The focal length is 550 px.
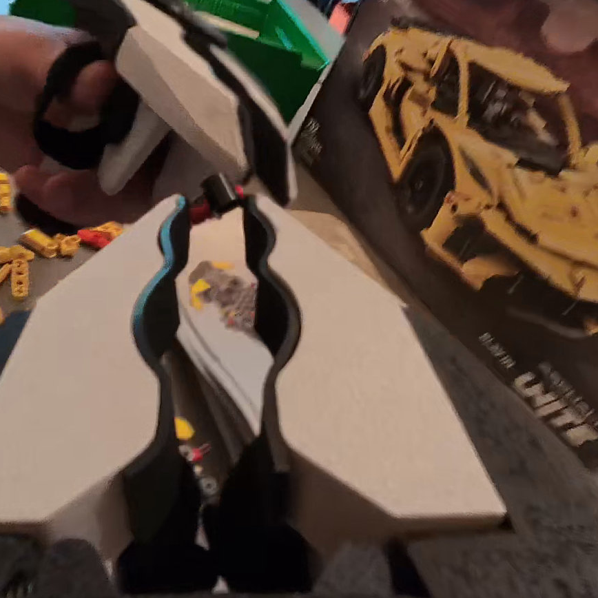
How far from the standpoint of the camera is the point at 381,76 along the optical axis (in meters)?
0.490

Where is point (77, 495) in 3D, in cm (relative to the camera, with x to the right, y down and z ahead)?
(-2.7, 2.3, 6.5)

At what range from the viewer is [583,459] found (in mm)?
389

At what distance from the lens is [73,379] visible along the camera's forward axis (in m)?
0.079

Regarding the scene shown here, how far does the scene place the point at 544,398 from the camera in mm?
404

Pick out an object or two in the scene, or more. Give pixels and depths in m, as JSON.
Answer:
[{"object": "yellow car", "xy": [514, 170], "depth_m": 0.407}]

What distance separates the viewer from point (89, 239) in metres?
0.344

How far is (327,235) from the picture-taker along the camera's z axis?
1.615 feet

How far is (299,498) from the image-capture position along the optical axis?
7.3cm

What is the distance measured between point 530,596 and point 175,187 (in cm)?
18.5

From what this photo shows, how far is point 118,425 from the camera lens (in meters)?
0.073

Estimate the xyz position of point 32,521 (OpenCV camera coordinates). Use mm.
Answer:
(-31, 25, 62)
